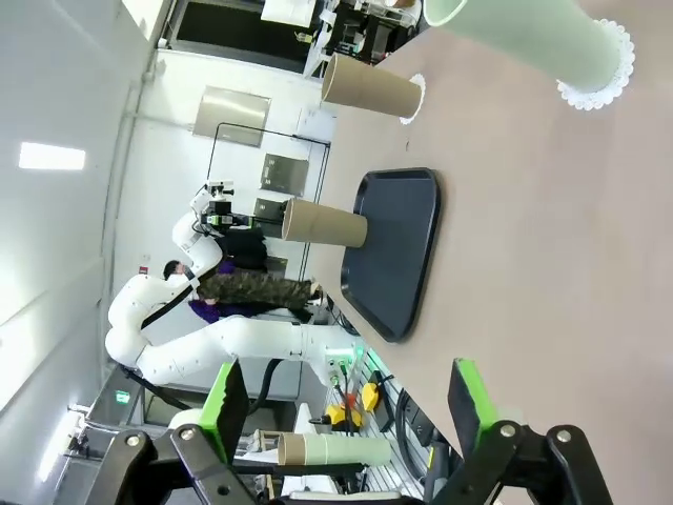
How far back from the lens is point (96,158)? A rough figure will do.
3.12 m or so.
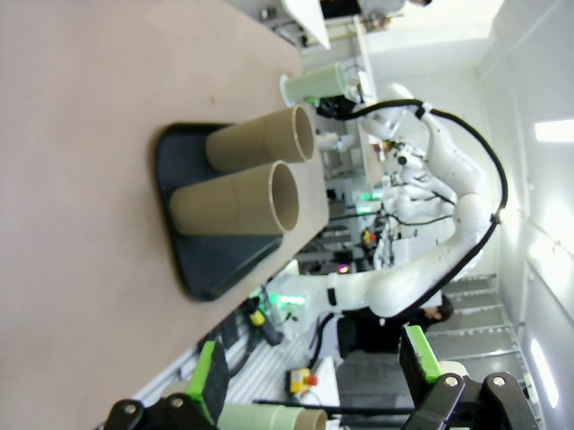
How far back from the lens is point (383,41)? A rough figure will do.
3.50 m or so.
